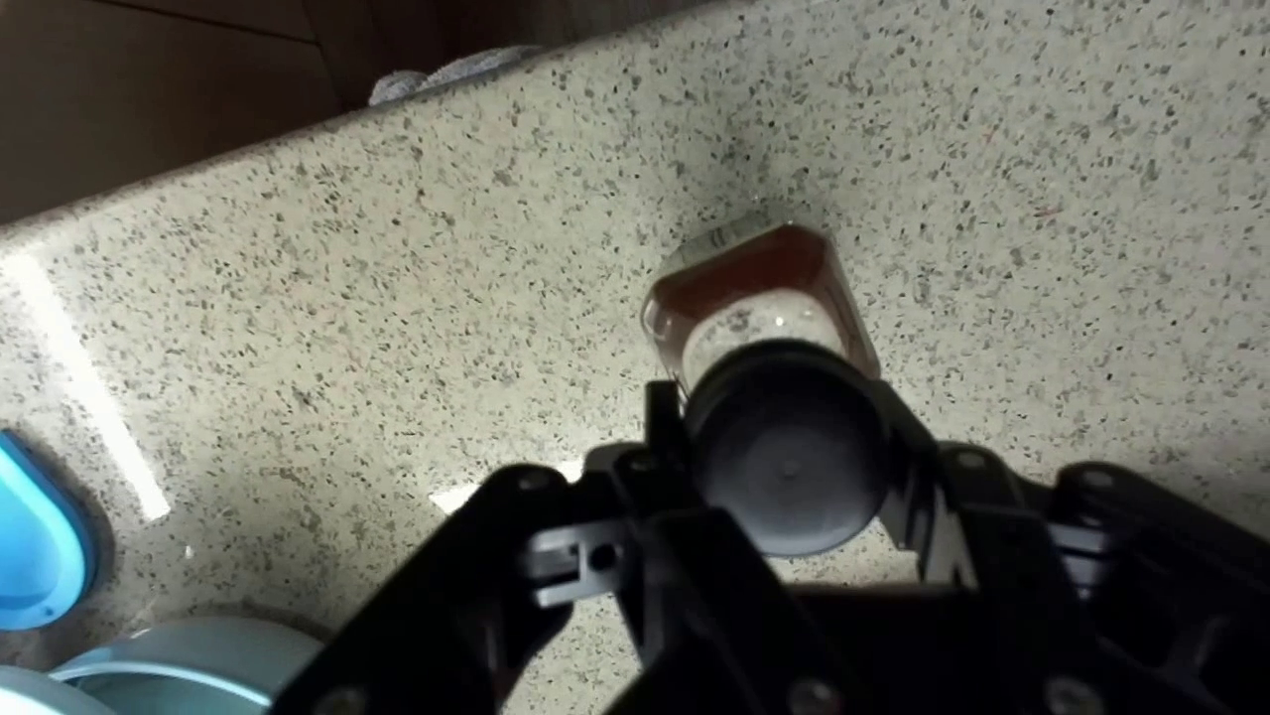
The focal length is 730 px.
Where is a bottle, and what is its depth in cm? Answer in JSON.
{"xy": [747, 286], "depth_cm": 19.5}
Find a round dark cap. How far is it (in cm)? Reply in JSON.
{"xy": [782, 420], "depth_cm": 13.7}
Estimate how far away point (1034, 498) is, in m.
0.126
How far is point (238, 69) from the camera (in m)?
0.812
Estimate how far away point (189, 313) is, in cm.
36.5
